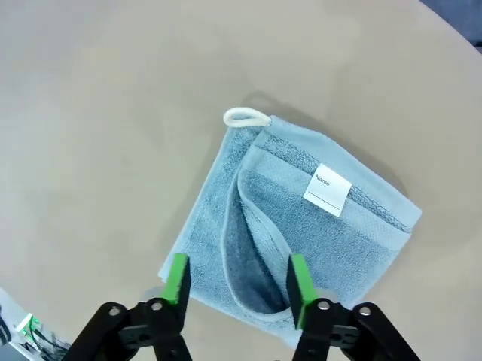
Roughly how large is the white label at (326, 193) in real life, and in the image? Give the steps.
Actual size ≈ 2.8 cm
Endpoints: (319, 207), (337, 174)
Size in pixels = sqrt((337 - 319)^2 + (207 - 174)^2) = 38 px
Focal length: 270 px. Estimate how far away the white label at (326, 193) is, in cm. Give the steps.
Depth = focal length * actual size / size in pixels = 270 * 2.8 / 38 = 19.9 cm
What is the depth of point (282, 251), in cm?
20.0
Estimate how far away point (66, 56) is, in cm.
20.8
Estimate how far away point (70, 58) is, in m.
0.208
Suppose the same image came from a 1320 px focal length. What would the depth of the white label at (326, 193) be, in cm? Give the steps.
Depth = focal length * actual size / size in pixels = 1320 * 2.8 / 38 = 97.3 cm
